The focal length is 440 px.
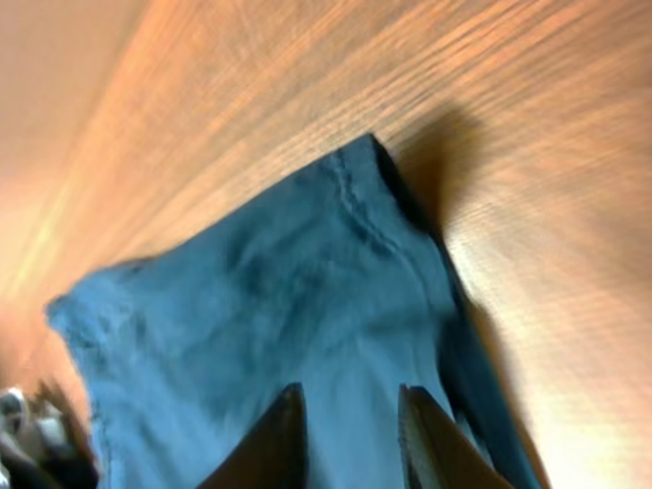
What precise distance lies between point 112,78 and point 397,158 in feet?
0.746

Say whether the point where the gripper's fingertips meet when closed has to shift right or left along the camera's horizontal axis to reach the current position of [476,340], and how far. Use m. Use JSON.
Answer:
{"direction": "right", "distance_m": 0.041}

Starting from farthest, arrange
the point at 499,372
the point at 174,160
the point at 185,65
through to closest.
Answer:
the point at 174,160 > the point at 185,65 > the point at 499,372

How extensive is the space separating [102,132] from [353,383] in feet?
0.835

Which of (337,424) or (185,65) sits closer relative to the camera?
(337,424)

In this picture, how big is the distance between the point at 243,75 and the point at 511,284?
5.75 inches

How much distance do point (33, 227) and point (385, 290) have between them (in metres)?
0.451

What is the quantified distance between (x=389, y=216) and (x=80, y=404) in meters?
0.472

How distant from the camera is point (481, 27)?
12.3cm

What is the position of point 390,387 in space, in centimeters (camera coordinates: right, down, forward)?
(2.5, 5.4, 16.6)

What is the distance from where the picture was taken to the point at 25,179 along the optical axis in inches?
15.01

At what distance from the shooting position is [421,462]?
0.070 metres

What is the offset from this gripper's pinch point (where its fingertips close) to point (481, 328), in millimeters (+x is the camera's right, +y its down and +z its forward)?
(43, -7, 45)

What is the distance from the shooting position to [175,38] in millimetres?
233

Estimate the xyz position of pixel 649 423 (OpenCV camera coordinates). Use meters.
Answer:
(0.086, 0.048, 0.109)

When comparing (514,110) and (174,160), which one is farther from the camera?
(174,160)

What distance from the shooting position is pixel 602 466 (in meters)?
0.120

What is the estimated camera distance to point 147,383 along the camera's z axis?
0.329 m

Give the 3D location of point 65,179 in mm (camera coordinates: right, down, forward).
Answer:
(-217, -54, 386)

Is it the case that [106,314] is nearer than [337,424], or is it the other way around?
[337,424]

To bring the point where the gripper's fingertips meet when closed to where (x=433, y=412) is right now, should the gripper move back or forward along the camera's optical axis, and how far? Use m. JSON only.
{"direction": "back", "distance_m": 0.018}

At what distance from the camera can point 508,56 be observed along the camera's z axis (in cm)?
11.9

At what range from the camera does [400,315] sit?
6.16 inches

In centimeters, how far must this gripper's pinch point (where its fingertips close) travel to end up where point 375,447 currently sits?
9.8

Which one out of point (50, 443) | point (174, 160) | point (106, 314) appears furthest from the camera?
point (50, 443)

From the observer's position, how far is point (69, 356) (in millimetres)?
473
